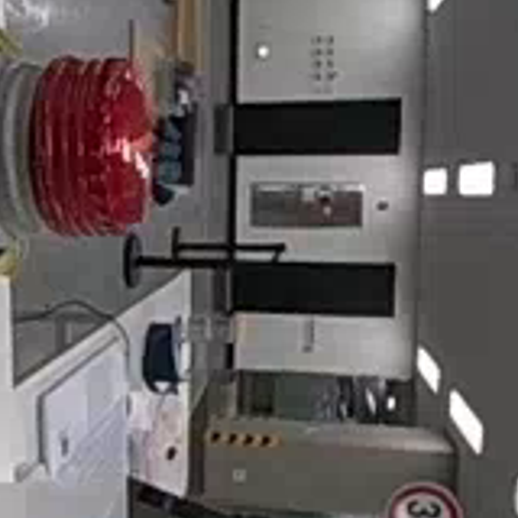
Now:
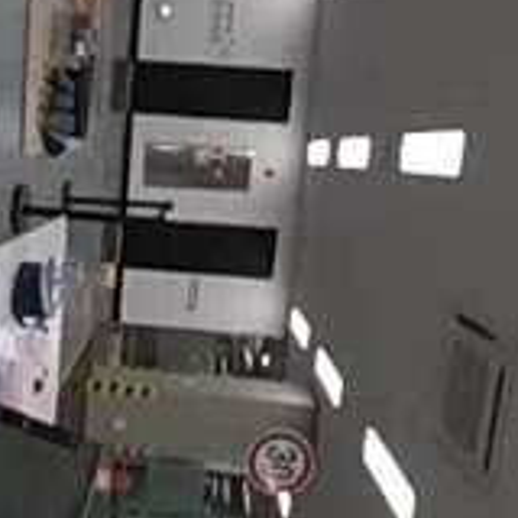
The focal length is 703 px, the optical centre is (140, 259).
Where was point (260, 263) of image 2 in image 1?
[379, 301]
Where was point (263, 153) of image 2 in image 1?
[375, 186]
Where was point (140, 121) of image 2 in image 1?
[244, 163]
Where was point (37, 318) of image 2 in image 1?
[170, 383]
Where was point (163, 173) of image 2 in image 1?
[271, 213]
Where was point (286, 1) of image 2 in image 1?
[389, 29]
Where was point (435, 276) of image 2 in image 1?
out of view
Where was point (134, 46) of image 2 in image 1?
[233, 90]
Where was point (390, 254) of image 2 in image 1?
out of view
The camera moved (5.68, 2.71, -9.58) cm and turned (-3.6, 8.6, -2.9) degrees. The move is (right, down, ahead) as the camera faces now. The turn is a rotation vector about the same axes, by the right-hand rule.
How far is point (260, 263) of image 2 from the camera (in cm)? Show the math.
In image 1: (379, 301)
Lens distortion: small
With the camera's turn undone = (379, 301) rotated by (3.6, -8.6, 2.9) degrees = (265, 265)
Disparity in x = 265 - 260 = 5 px, too small to triangulate
Depth ≈ 1068.4 cm
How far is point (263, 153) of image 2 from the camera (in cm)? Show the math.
In image 1: (375, 186)
Lens distortion: small
With the camera's turn undone = (375, 186) rotated by (3.6, -8.6, 2.9) degrees = (268, 154)
Disparity in x = 268 - 263 = 5 px, too small to triangulate
Depth ≈ 1053.3 cm
